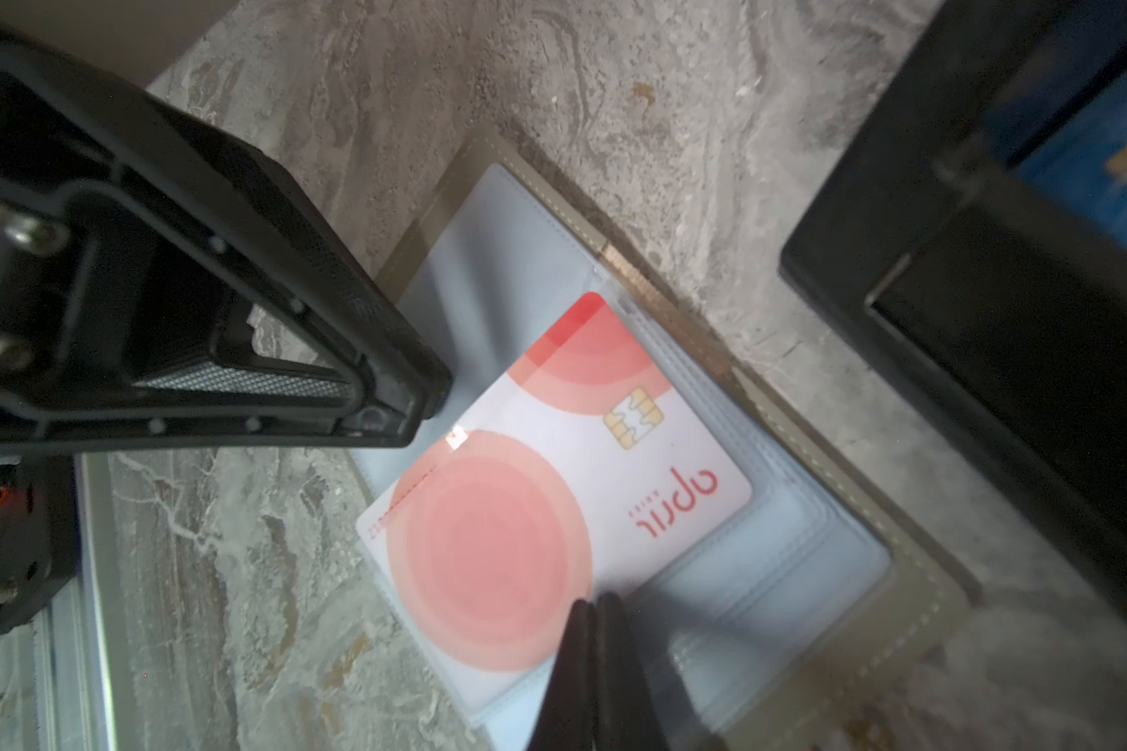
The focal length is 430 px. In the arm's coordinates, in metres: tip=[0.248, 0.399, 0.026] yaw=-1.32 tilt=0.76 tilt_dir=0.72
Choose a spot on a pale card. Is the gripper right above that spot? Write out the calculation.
Pale card: pixel (536, 530)
Spot straight below the gripper: (605, 605)
Error right in the picture ≈ -0.012 m
Error up in the picture ≈ 0.018 m
Picture right, in the arm's axes = (cos(yaw), sin(yaw)) = (cos(-1.32), sin(-1.32)) = (0.248, -0.969)
Picture up, in the arm's axes = (-sin(yaw), cos(yaw)) = (0.969, 0.248)
Move = error right * picture right + error up * picture up = -0.012 * (0.248, -0.969) + 0.018 * (0.969, 0.248) = (0.014, 0.016) m
Target = tip + move = (0.248, 0.399) + (0.014, 0.016) = (0.262, 0.415) m
Length of the move = sqrt(0.014^2 + 0.016^2) = 0.021 m
Lined up (within 0.02 m)? 0.021 >= 0.02, so no
